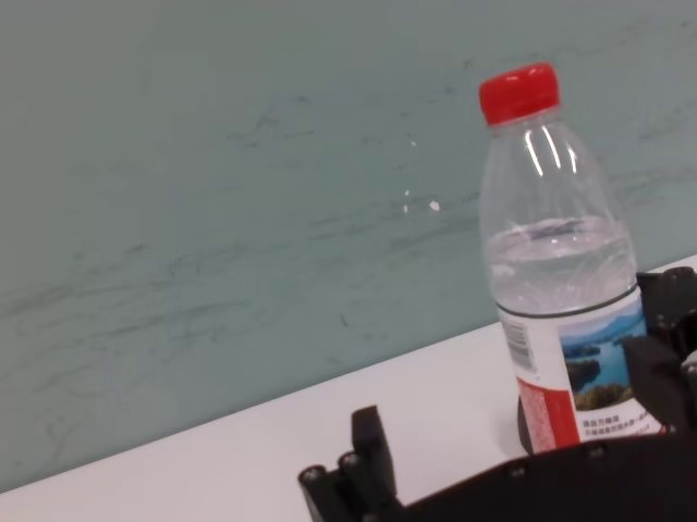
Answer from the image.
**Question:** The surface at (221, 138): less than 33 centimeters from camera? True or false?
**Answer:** False.

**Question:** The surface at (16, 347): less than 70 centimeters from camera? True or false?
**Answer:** True.

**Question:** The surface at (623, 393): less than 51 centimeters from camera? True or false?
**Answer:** True.

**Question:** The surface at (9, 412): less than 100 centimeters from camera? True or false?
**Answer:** True.

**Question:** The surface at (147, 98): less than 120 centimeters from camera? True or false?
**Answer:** True.

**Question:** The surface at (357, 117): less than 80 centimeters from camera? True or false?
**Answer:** True.

